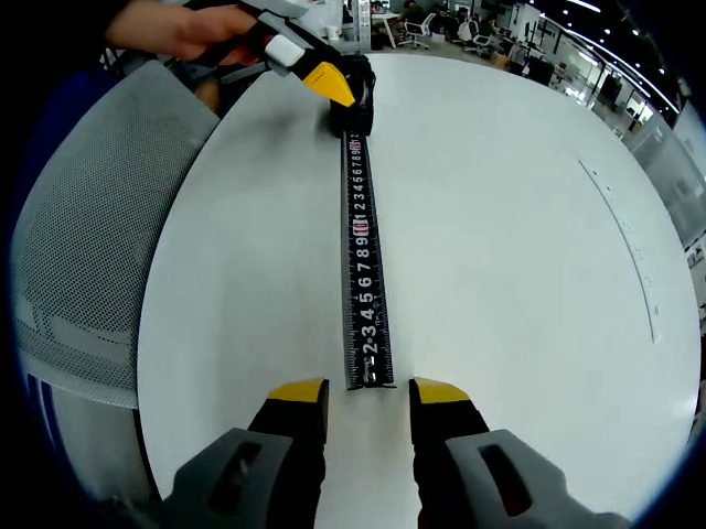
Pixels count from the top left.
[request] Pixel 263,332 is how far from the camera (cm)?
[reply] 14.5
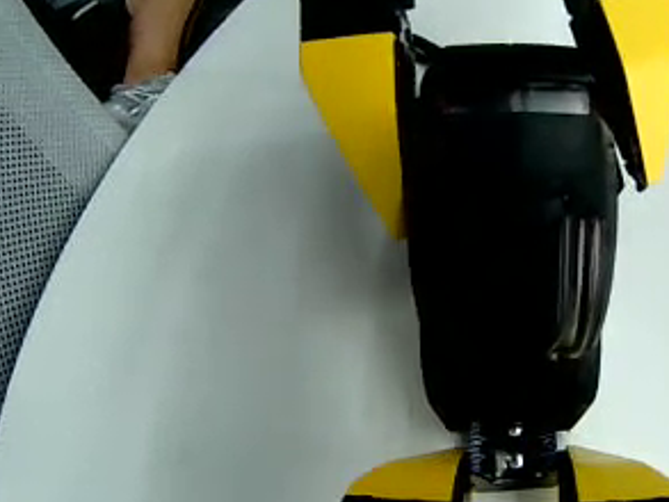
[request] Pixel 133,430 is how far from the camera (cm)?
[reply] 15.8
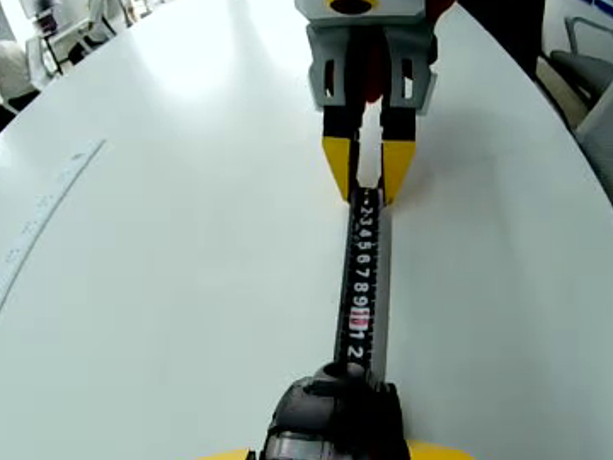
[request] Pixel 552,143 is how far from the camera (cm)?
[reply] 29.7
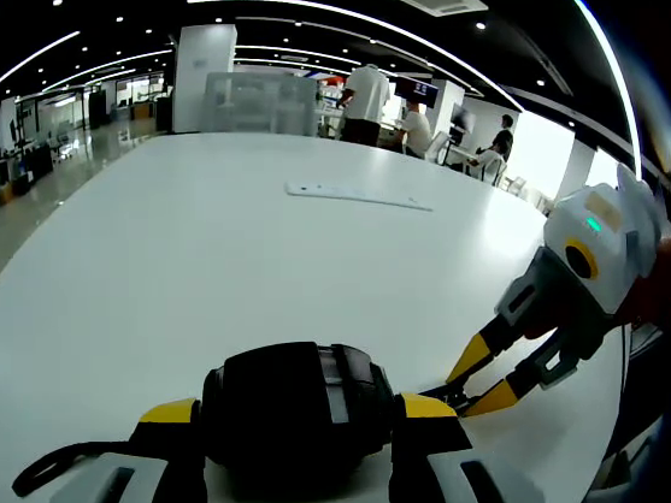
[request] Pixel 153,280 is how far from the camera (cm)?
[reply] 19.0
